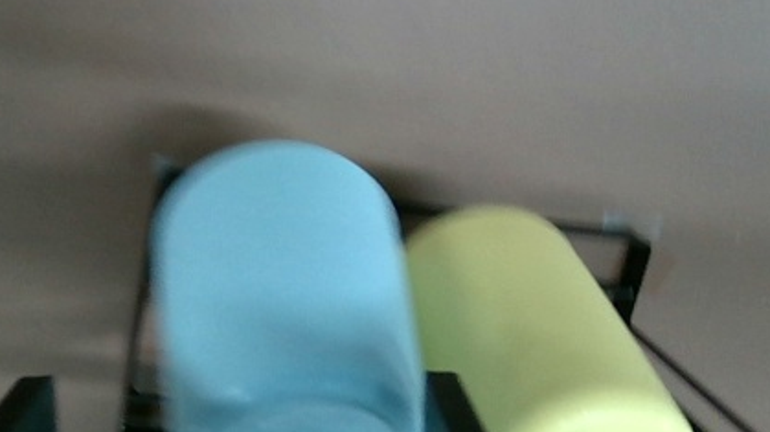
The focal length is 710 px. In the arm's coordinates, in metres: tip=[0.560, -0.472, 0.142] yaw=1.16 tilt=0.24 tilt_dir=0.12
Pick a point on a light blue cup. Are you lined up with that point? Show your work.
Light blue cup: pixel (294, 375)
Where the gripper would land: (242, 394)
Offset right in the picture ~ 0.012 m
Offset up in the picture ~ 0.008 m
Picture right, in the arm's axes = (cos(yaw), sin(yaw)) = (cos(1.16), sin(1.16)) = (0.399, 0.917)
Picture up, in the arm's axes = (-sin(yaw), cos(yaw)) = (-0.917, 0.399)
Move = offset right * picture right + offset up * picture up = 0.012 * (0.399, 0.917) + 0.008 * (-0.917, 0.399) = (-0.003, 0.014) m
New position = tip + move = (0.560, -0.472) + (-0.003, 0.014) = (0.557, -0.458) m
Length of the move = sqrt((-0.003)**2 + 0.014**2) = 0.014 m
Lined up (within 0.02 m)? 0.014 < 0.02, so yes
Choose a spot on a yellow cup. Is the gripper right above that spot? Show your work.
Yellow cup: pixel (515, 318)
Where the gripper would land: (242, 394)
Offset right in the picture ~ 0.076 m
Offset up in the picture ~ -0.002 m
Picture right, in the arm's axes = (cos(yaw), sin(yaw)) = (cos(1.16), sin(1.16)) = (0.399, 0.917)
Picture up, in the arm's axes = (-sin(yaw), cos(yaw)) = (-0.917, 0.399)
Move = offset right * picture right + offset up * picture up = 0.076 * (0.399, 0.917) + (-0.002) * (-0.917, 0.399) = (0.032, 0.069) m
New position = tip + move = (0.560, -0.472) + (0.032, 0.069) = (0.592, -0.403) m
Length of the move = sqrt(0.032**2 + 0.069**2) = 0.076 m
Lined up (within 0.02 m)? 0.076 >= 0.02, so no
